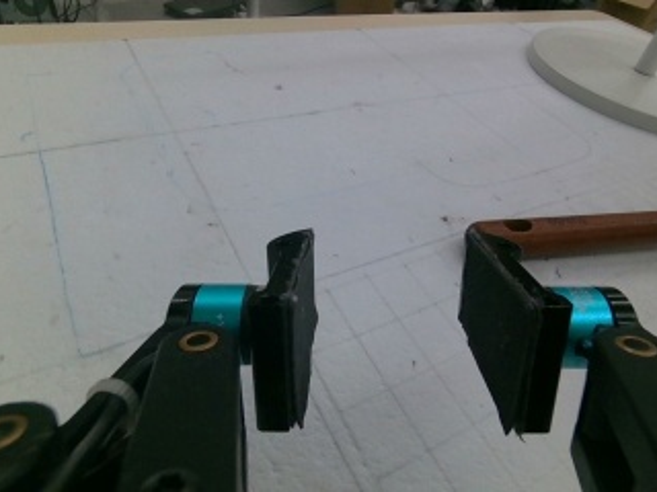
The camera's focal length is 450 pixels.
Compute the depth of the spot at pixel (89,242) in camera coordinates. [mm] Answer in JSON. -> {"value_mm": 190}
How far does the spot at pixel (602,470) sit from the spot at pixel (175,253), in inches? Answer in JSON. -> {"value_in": 6.6}
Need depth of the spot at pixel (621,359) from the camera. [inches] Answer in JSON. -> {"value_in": 2.5}
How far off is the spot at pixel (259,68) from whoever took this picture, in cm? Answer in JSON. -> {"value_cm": 32.5}
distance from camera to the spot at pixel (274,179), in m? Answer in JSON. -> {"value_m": 0.235}
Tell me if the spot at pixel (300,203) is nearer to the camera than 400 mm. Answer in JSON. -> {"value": true}
